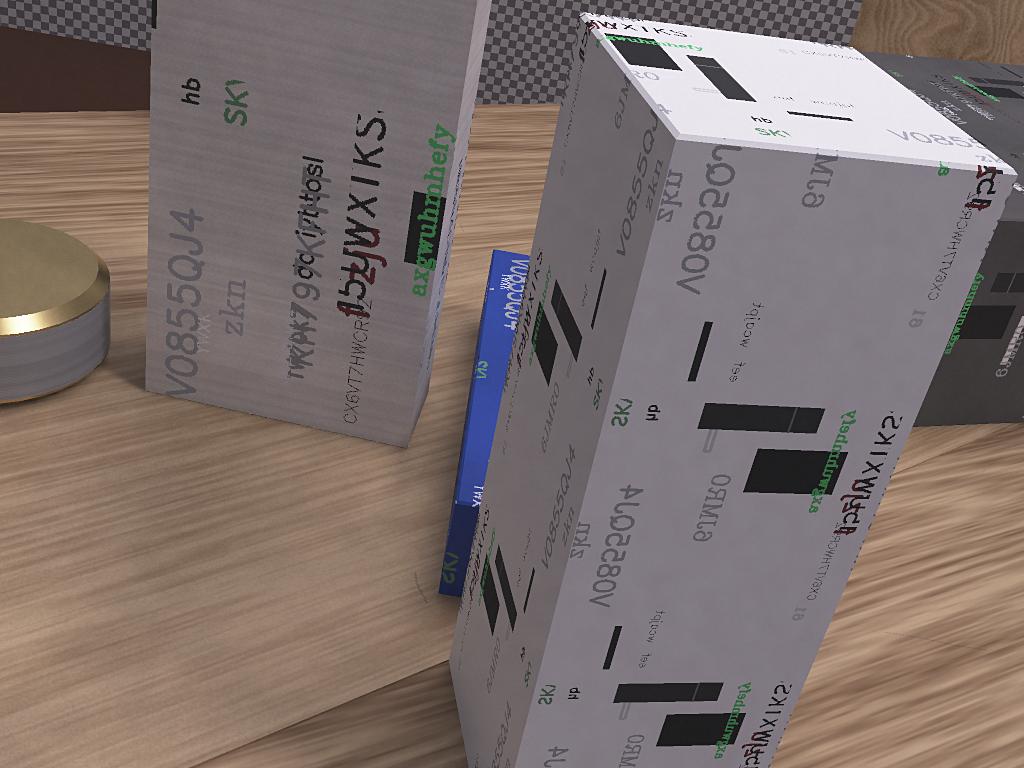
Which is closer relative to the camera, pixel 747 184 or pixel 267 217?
pixel 747 184

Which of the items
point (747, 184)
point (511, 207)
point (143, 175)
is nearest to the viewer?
point (747, 184)

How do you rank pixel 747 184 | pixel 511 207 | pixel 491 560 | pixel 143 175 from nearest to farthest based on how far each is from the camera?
1. pixel 747 184
2. pixel 491 560
3. pixel 143 175
4. pixel 511 207

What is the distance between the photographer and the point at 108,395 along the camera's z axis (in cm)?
43.1

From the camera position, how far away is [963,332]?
1.607ft

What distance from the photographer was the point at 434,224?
1.274 feet

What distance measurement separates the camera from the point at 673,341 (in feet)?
0.708

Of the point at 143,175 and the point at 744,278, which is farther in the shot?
the point at 143,175

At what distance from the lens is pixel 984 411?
1.708ft

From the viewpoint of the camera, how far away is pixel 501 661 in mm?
289

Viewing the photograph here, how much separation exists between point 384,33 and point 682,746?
0.220m

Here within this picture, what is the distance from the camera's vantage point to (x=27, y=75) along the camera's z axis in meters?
2.693

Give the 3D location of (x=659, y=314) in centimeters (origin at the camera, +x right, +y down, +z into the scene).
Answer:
(2.6, -1.2, 21.2)

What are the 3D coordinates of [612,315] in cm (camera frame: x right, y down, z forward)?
(1.9, -1.3, 22.1)

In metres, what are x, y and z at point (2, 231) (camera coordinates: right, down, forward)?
(-0.190, -0.057, 0.447)

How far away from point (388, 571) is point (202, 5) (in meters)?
0.182

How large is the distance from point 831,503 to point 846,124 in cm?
7.7

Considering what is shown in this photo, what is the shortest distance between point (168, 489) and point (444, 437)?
0.339 feet

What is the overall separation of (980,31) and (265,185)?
0.618 meters

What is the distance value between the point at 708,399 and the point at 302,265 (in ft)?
0.694

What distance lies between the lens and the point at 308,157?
1.254ft

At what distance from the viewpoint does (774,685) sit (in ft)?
0.896

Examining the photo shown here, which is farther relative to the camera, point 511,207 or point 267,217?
point 511,207
